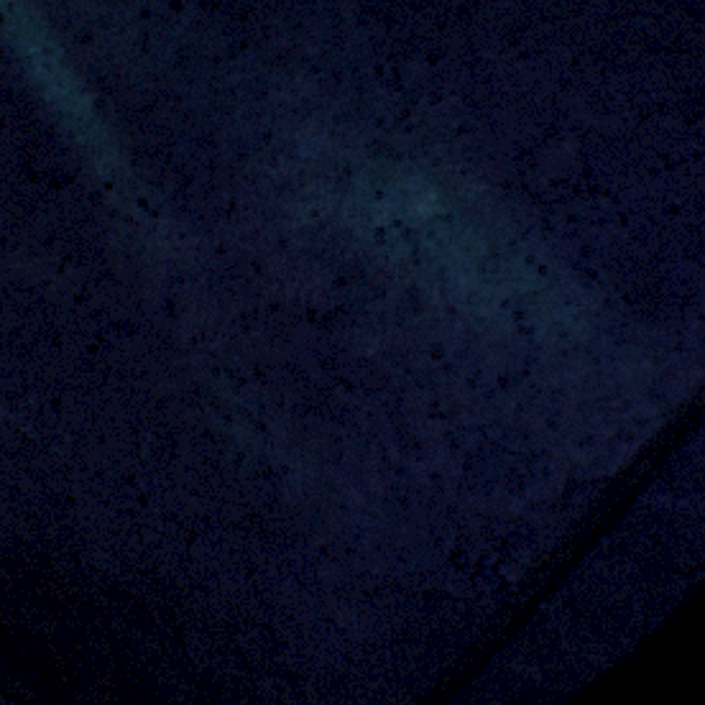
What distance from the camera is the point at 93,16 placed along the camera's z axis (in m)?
0.72

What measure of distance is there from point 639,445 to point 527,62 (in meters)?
0.37

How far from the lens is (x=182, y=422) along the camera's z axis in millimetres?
835

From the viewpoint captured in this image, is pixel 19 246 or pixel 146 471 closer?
pixel 19 246

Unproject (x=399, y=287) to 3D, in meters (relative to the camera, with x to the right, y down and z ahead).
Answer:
(0.04, -0.07, 0.79)

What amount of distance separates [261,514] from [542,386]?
30cm

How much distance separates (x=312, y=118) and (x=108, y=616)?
580 mm

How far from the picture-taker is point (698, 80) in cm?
79

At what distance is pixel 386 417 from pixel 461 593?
0.58 ft

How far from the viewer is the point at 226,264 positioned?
0.79m

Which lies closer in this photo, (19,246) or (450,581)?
(19,246)

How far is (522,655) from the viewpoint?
830 millimetres

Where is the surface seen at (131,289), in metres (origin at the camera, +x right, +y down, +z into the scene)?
(-0.22, -0.06, 0.79)

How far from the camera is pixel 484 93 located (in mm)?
767

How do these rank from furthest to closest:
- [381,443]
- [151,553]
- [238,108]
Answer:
[151,553], [381,443], [238,108]

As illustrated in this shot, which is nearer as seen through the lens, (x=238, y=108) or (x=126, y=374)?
(x=238, y=108)

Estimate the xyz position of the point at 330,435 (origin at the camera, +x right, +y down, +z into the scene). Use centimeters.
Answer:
(-2, 7, 82)

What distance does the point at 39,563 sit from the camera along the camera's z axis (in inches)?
35.8

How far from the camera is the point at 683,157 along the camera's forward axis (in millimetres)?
785

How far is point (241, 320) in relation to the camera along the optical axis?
796 millimetres

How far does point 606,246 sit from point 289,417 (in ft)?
1.12

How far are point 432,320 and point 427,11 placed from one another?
296 mm

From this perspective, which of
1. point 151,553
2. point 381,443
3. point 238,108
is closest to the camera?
point 238,108
